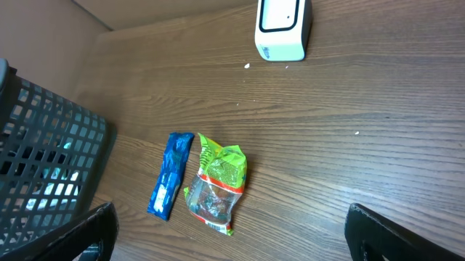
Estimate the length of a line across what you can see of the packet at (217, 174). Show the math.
True size: about 13.7 cm
Endpoints: (205, 223), (225, 147)
Size in pixels = sqrt((225 - 205)^2 + (223 - 147)^2) = 79 px
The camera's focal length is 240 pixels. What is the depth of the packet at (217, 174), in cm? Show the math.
Distance from the camera = focal length * true size / size in pixels = 240 * 13.7 / 79 = 41.6 cm
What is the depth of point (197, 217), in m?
0.422
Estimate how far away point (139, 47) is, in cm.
75.7
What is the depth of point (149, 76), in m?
0.681
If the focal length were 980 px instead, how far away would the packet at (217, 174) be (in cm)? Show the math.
Distance from the camera = focal length * true size / size in pixels = 980 * 13.7 / 79 = 169.9 cm
